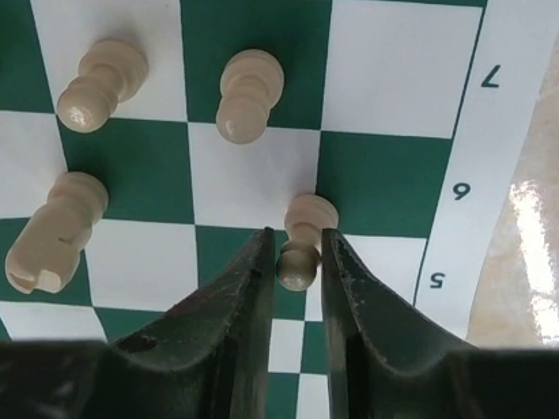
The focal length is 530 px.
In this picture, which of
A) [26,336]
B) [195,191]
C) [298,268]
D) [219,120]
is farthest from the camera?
[26,336]

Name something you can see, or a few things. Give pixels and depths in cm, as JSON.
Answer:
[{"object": "cream pawn", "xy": [312, 218], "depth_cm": 15.4}]

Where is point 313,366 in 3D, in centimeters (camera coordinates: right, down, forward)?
(1.4, 6.1, 21.2)

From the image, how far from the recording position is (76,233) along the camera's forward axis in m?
0.149

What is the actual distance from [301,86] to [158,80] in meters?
0.038

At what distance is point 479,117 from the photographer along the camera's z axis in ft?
0.462

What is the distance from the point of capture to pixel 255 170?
157 millimetres

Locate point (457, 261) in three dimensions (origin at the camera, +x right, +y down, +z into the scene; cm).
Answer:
(5.9, 1.7, 17.4)

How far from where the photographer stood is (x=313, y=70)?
136mm

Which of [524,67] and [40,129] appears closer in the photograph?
[524,67]

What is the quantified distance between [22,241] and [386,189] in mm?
100

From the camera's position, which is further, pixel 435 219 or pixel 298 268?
pixel 435 219

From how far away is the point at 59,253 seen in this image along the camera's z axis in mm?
141

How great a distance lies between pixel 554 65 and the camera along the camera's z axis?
13.1 centimetres

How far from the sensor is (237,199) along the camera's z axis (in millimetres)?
164

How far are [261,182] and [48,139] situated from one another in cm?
6.2

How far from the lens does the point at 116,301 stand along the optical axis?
0.193 metres

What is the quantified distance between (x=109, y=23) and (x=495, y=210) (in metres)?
0.122
